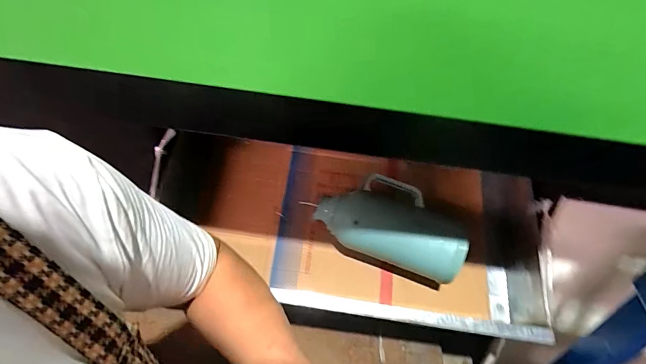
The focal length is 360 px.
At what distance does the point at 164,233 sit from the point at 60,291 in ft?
0.397

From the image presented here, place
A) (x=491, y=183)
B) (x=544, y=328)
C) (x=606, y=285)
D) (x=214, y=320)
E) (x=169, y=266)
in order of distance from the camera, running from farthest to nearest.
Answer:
(x=491, y=183) > (x=606, y=285) > (x=544, y=328) > (x=214, y=320) > (x=169, y=266)

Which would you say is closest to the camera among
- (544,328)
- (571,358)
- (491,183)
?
(571,358)

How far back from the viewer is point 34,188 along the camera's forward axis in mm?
207

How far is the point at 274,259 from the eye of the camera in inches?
36.64

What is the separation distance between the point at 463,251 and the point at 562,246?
230 millimetres

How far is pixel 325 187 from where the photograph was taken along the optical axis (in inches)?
40.86

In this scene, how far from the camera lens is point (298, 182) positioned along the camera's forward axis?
1.052 metres

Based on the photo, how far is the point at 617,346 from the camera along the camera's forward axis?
59.3cm

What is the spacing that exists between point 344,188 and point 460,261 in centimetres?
34.6

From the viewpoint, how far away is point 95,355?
0.217m

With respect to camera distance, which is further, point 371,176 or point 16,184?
point 371,176

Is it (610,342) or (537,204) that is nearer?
(610,342)

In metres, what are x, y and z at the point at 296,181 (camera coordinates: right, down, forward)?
(-0.079, -0.001, 1.053)

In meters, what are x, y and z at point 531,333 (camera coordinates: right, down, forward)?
(0.428, 0.312, 0.743)

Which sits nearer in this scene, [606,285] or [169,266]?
[169,266]

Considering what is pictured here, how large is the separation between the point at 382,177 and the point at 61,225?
0.761 metres

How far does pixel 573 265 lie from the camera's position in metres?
0.846

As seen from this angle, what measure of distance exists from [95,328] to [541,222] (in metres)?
0.876

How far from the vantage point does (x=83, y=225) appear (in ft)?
0.756

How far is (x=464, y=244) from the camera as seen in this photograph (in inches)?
31.84

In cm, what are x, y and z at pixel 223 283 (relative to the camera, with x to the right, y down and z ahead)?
(-10.9, 11.1, 39.5)

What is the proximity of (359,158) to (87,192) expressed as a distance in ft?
2.838
